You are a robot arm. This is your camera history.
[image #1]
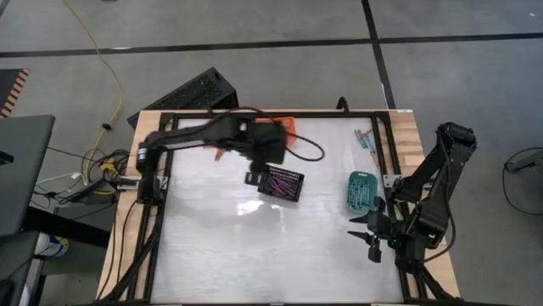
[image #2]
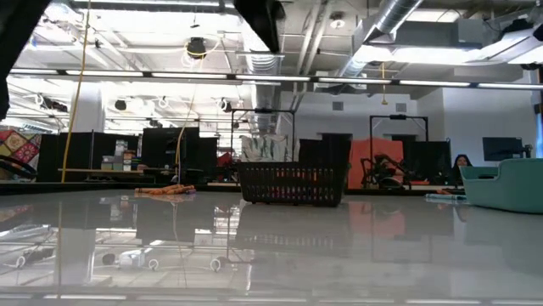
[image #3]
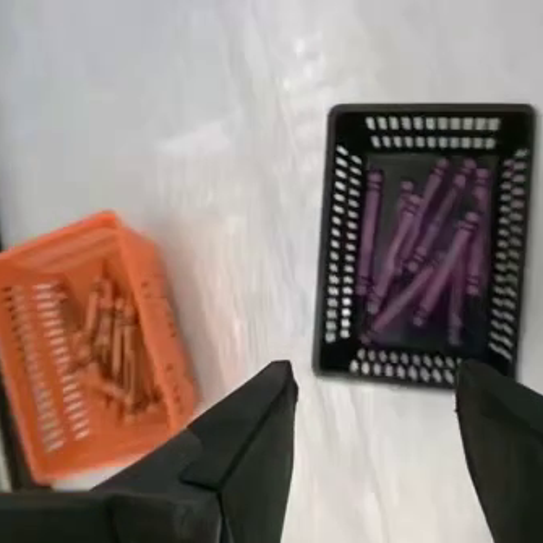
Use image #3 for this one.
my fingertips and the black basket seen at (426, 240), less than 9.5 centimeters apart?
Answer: no
